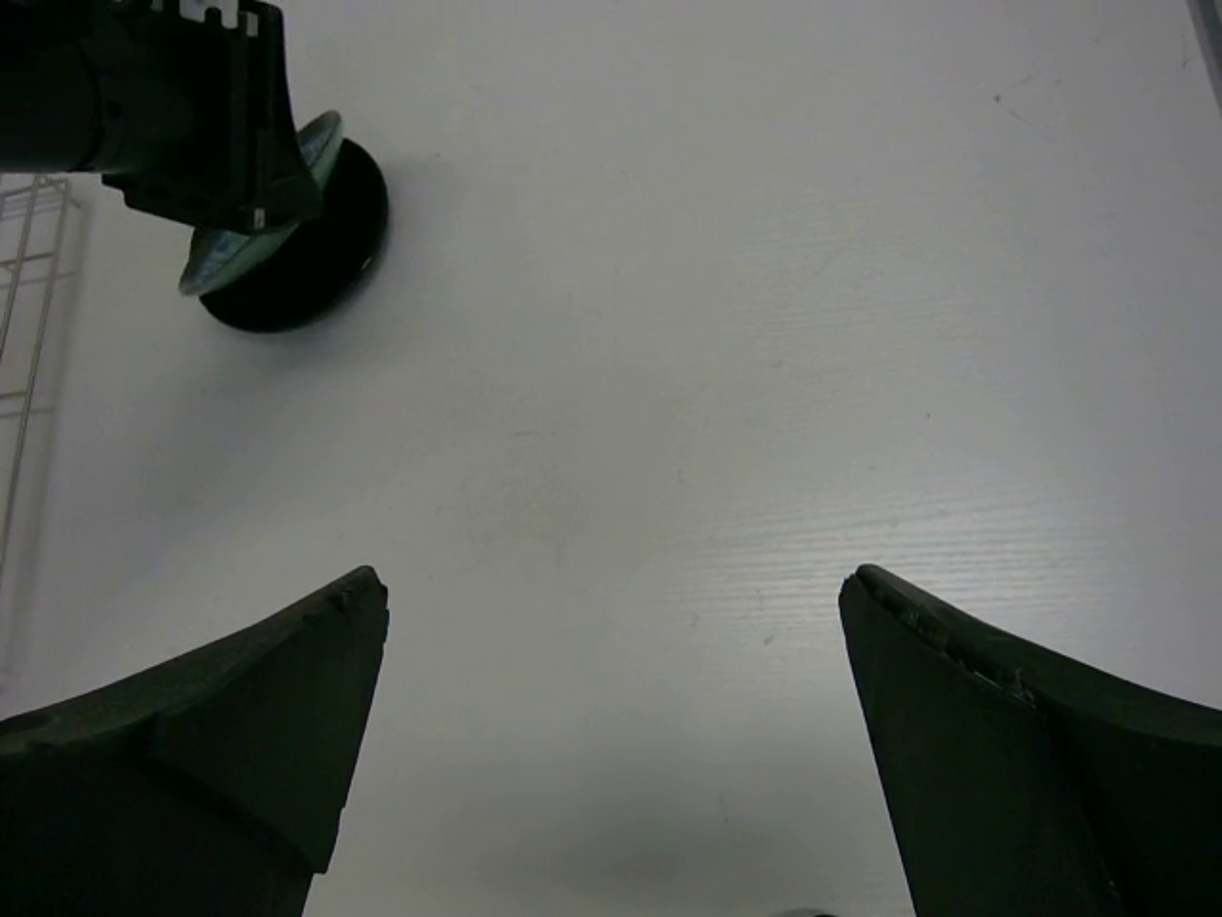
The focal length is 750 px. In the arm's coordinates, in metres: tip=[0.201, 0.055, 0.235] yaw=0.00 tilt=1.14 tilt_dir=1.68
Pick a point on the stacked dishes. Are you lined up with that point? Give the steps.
Stacked dishes: at (306, 249)
Where the gripper would land if it went straight down: (719, 655)
Error right in the picture ≈ -0.255 m
Error up in the picture ≈ 0.263 m
Picture right, in the arm's axes = (cos(yaw), sin(yaw)) = (cos(0.00), sin(0.00)) = (1.000, 0.000)
Picture up, in the arm's axes = (-sin(yaw), cos(yaw)) = (0.000, 1.000)
Move = error right * picture right + error up * picture up = -0.255 * (1.000, 0.000) + 0.263 * (0.000, 1.000) = (-0.255, 0.263) m
Target = tip + move = (0.201, 0.055) + (-0.255, 0.263) = (-0.054, 0.318) m
Length of the move = sqrt((-0.255)^2 + 0.263^2) = 0.366 m
Lined up (within 0.02 m)? 0.366 >= 0.02, so no
